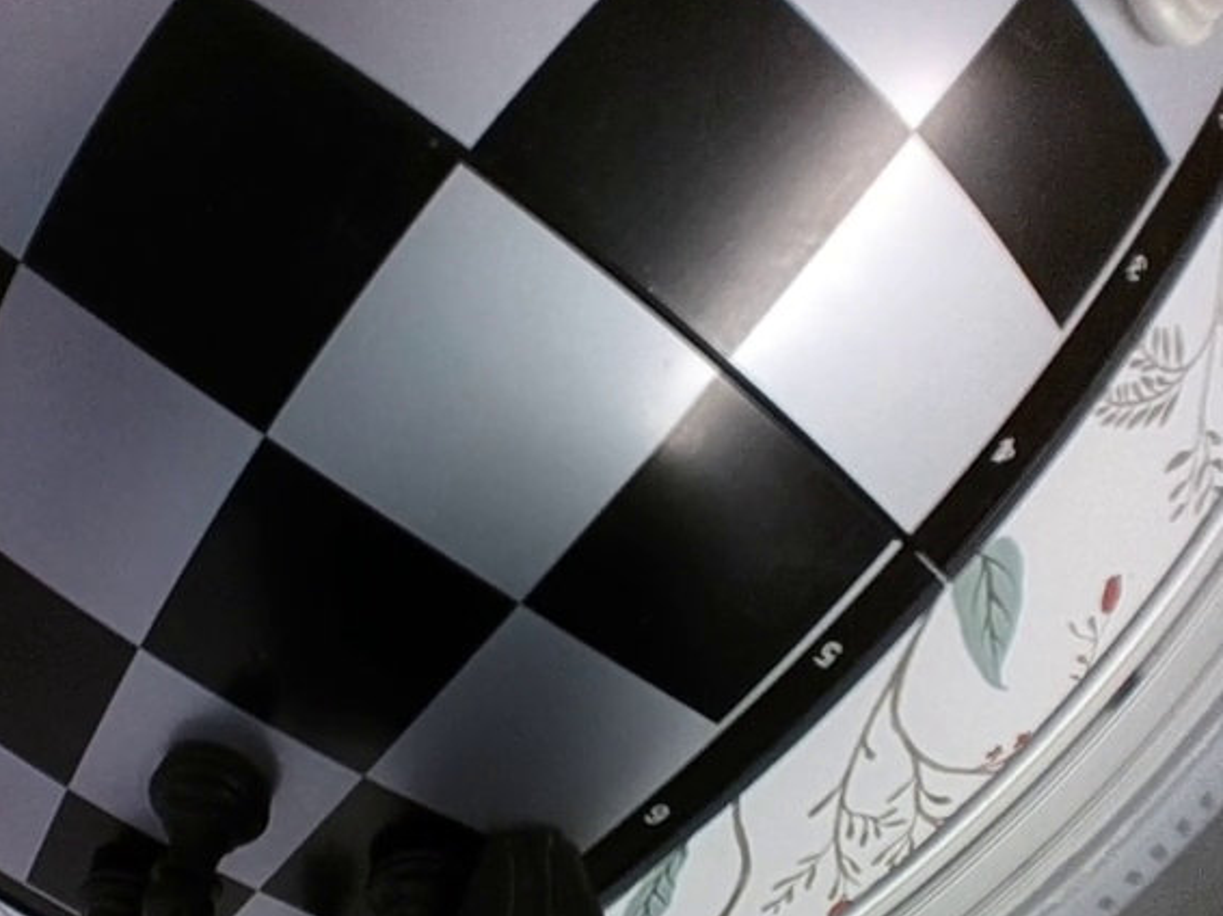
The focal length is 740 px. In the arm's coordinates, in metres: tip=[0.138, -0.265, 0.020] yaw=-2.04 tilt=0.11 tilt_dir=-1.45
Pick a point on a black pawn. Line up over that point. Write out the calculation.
Black pawn: pixel (208, 796)
Going straight down, the gripper lands at: (527, 864)
Gap right in the image ≈ -0.039 m
Gap up in the image ≈ 0.021 m
Image right, in the arm's axes = (cos(yaw), sin(yaw)) = (cos(-2.04), sin(-2.04)) = (-0.452, -0.892)
Image up, in the arm's axes = (-sin(yaw), cos(yaw)) = (0.892, -0.452)
Move = gap right * image right + gap up * image up = -0.039 * (-0.452, -0.892) + 0.021 * (0.892, -0.452) = (0.036, 0.025) m
New position = tip + move = (0.138, -0.265) + (0.036, 0.025) = (0.174, -0.240) m
Distance to move = sqrt(0.036^2 + 0.025^2) = 0.044 m
Lined up to begin with (within 0.02 m)? 0.044 >= 0.02, so no
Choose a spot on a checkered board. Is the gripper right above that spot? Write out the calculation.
Checkered board: pixel (448, 398)
Going straight down, the gripper lands at: (527, 864)
Gap right in the image ≈ -0.007 m
Gap up in the image ≈ 0.066 m
Image right, in the arm's axes = (cos(yaw), sin(yaw)) = (cos(-2.04), sin(-2.04)) = (-0.452, -0.892)
Image up, in the arm's axes = (-sin(yaw), cos(yaw)) = (0.892, -0.452)
Move = gap right * image right + gap up * image up = -0.007 * (-0.452, -0.892) + 0.066 * (0.892, -0.452) = (0.062, -0.024) m
New position = tip + move = (0.138, -0.265) + (0.062, -0.024) = (0.200, -0.289) m
Distance to move = sqrt(0.062^2 + (-0.024)^2) = 0.066 m
Lined up (within 0.02 m)? 0.066 >= 0.02, so no
